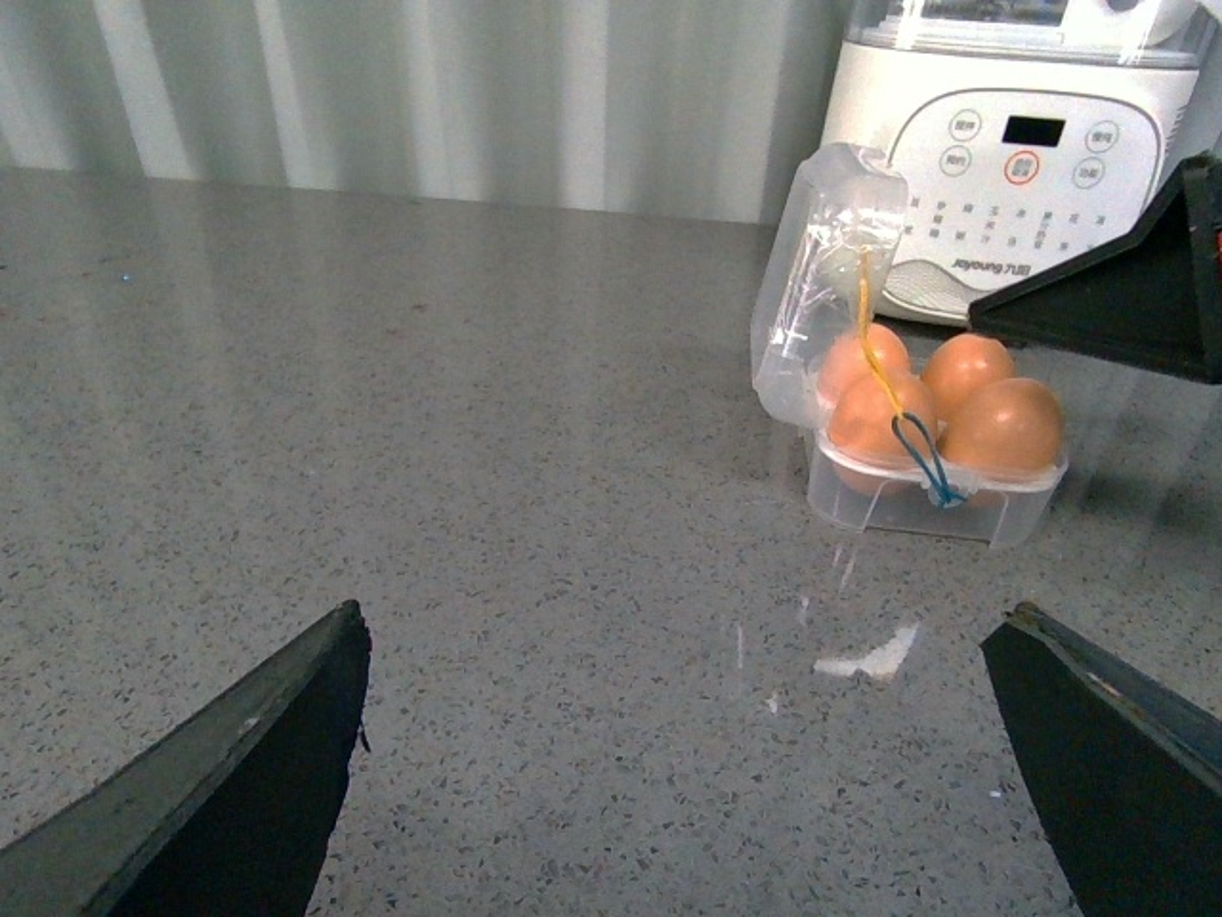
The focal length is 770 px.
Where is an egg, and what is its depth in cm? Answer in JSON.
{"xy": [1003, 434], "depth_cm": 30.2}
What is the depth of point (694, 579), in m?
0.295
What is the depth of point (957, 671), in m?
0.262
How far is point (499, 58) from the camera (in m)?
0.698
